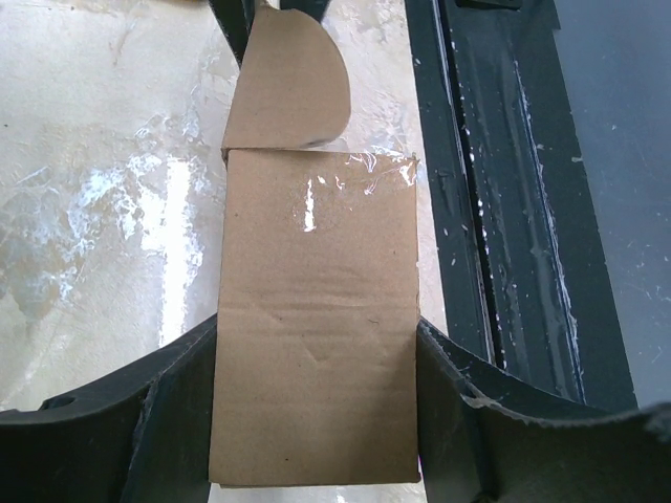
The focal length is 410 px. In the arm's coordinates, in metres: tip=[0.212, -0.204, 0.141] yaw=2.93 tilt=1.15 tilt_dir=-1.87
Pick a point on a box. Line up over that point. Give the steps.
Box: pixel (316, 402)
Where the gripper would land: (319, 322)
Gap right in the picture: about -0.005 m
Gap up in the picture: about -0.027 m
Picture right, in the arm's axes = (cos(yaw), sin(yaw)) = (cos(2.93), sin(2.93)) = (-0.978, 0.210)
Picture up, in the arm's axes = (-sin(yaw), cos(yaw)) = (-0.210, -0.978)
Move = gap right * picture right + gap up * picture up = -0.005 * (-0.978, 0.210) + (-0.027) * (-0.210, -0.978) = (0.011, 0.025) m
Goal = tip + move = (0.212, -0.204) + (0.011, 0.025) = (0.223, -0.179) m
Length of the move = sqrt(0.011^2 + 0.025^2) = 0.027 m
Lined up already (within 0.02 m)? 0.027 >= 0.02, so no
